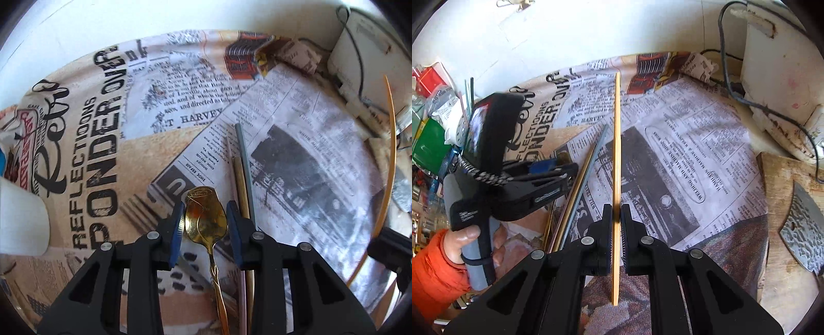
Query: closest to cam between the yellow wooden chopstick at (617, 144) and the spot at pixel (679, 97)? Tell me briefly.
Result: Should be the yellow wooden chopstick at (617, 144).
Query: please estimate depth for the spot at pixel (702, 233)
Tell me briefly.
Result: Maybe 15.2 cm.
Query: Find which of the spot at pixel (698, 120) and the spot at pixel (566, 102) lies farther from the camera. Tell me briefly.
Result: The spot at pixel (566, 102), by depth.
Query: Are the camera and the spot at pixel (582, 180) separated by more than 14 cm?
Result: Yes.
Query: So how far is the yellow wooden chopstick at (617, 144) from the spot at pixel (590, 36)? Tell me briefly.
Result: ~28.7 cm
